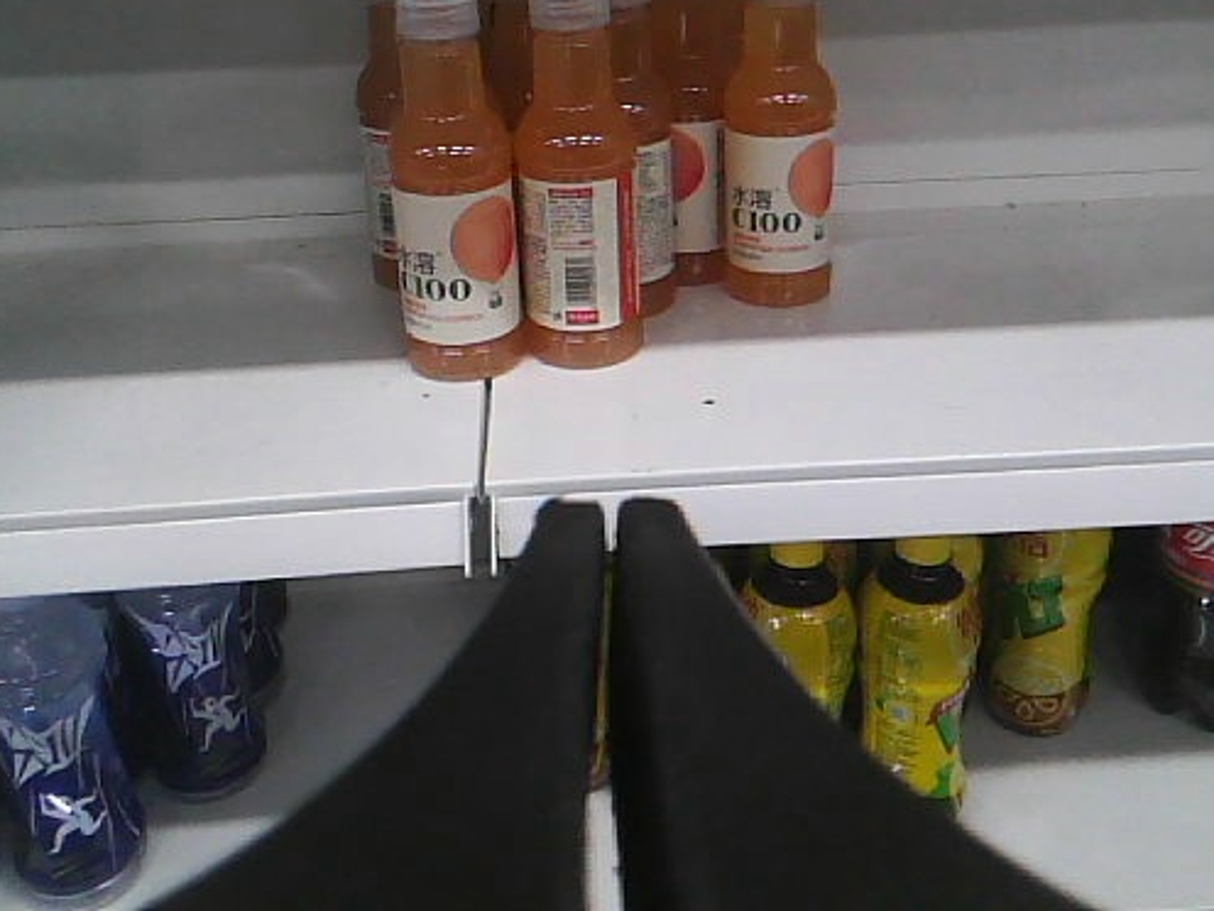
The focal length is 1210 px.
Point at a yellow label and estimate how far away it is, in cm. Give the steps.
Location: (919, 647)
Opposite edges: (865, 689), (965, 689)
Span in the image = 965 - 865 = 100 px
True span: about 5.5 cm
Distance = focal length * true span / span in the image = 1210 * 5.5 / 100 = 66.5 cm
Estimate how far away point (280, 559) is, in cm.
54.3
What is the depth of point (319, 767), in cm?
79.4
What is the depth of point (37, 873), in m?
0.681
